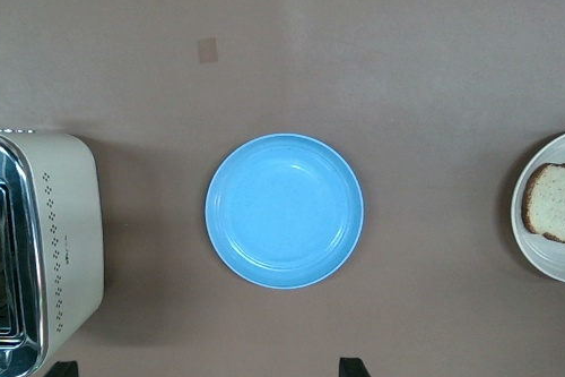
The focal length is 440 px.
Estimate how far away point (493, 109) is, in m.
0.545
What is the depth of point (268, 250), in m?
0.576
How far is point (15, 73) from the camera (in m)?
0.568
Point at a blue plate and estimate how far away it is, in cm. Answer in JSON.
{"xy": [285, 203], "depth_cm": 56.6}
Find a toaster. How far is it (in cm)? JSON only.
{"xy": [16, 188], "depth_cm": 40.2}
